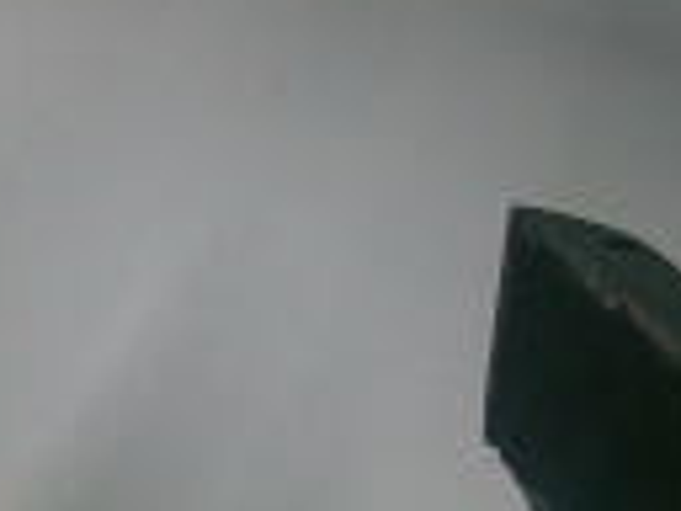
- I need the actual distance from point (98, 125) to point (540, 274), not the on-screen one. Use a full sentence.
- Point (98, 125) and point (540, 274) are 14.3 cm apart.
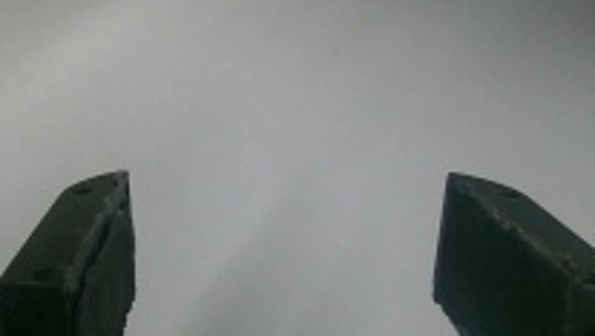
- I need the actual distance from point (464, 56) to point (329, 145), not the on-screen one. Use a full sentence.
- Point (464, 56) and point (329, 145) are 8.1 cm apart.
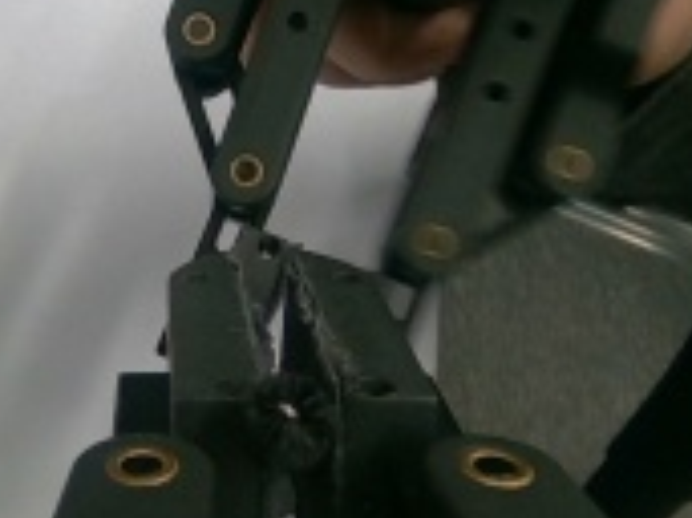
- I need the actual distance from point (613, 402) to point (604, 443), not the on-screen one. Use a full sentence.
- Point (613, 402) and point (604, 443) are 6.6 cm apart.
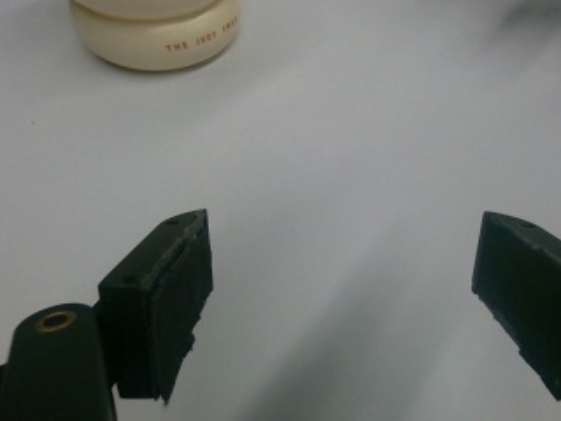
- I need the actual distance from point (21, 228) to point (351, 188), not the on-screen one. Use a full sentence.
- Point (21, 228) and point (351, 188) are 15.6 cm apart.
